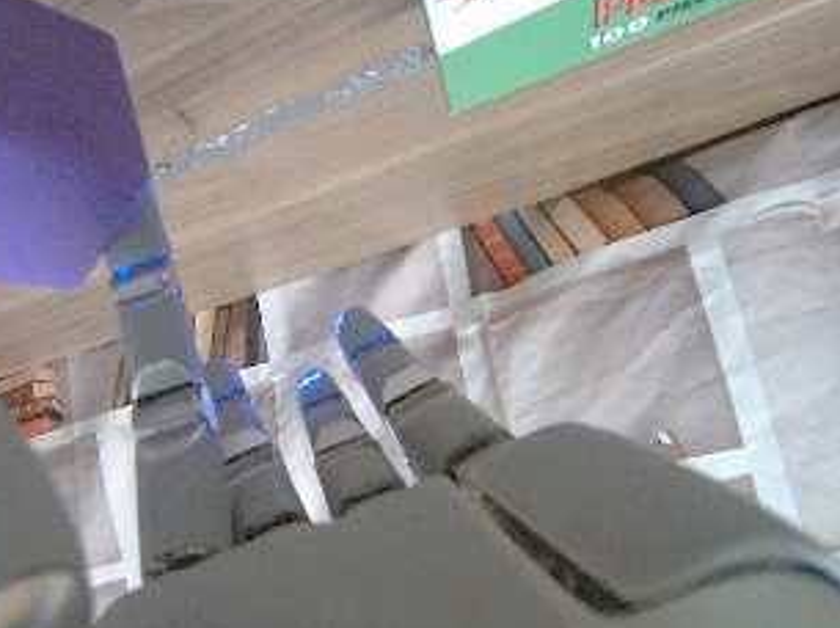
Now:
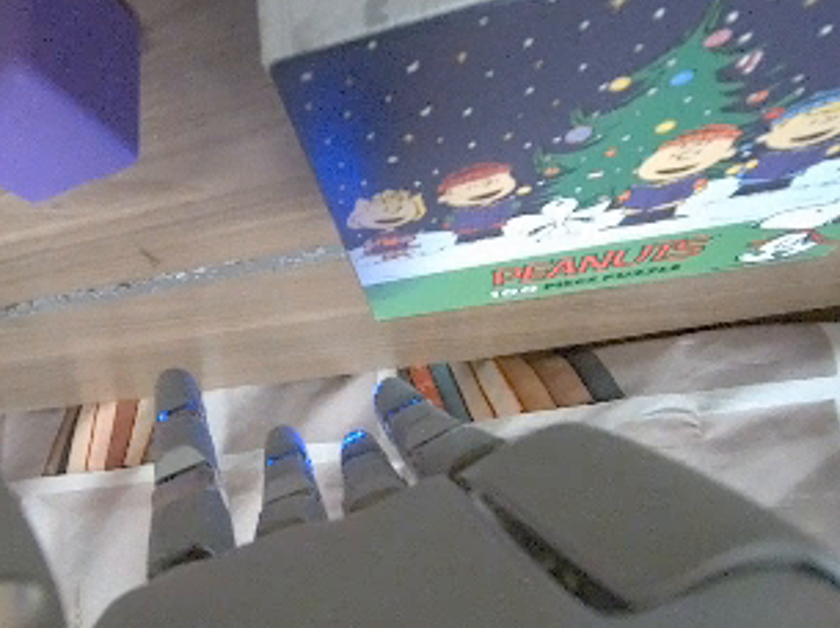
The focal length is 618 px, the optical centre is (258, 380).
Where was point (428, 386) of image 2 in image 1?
[497, 241]
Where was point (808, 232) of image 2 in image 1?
out of view
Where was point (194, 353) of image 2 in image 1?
[243, 247]
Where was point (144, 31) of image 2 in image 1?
out of view
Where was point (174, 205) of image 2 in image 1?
[206, 38]
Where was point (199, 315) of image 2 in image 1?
[246, 192]
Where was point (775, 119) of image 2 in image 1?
out of view
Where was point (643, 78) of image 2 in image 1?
out of view
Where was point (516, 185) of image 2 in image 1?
out of view
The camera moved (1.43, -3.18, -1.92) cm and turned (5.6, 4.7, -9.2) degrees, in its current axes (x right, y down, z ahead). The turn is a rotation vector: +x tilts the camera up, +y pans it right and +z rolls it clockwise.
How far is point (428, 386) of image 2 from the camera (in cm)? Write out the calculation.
Match in image 1: (497, 241)
Lens distortion: small, but non-square pixels can throw off triangulation
Depth ≈ 55.8 cm
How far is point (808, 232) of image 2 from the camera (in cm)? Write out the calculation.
Match in image 1: out of view, so can't triangulate
Depth ≈ 19.0 cm
